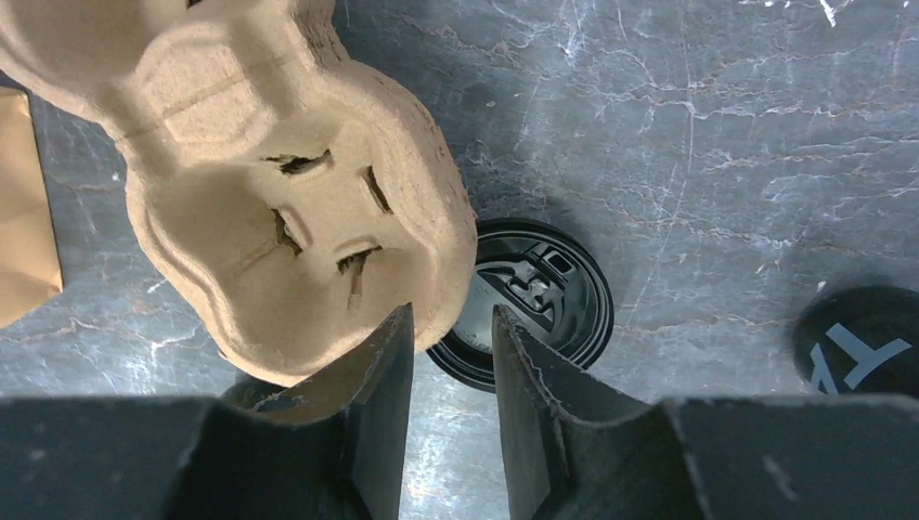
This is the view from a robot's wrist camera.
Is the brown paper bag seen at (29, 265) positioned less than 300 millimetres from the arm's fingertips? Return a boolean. True
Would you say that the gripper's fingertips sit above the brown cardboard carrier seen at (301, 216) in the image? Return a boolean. False
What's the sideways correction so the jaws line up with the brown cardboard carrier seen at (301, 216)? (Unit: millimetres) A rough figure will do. 62 to the left
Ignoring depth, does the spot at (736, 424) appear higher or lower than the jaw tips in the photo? Lower
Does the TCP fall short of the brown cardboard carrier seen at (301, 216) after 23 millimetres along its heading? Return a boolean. True
